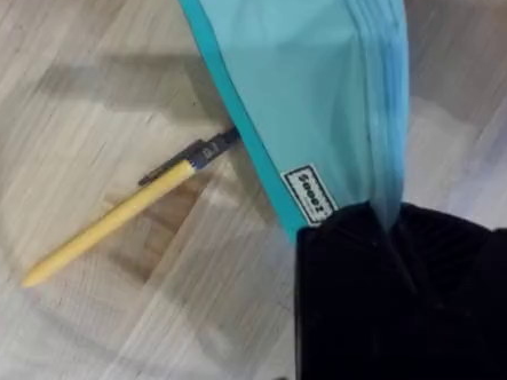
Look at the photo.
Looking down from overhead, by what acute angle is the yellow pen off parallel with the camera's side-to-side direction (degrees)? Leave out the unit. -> 36
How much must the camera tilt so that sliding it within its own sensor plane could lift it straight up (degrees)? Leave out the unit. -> 79
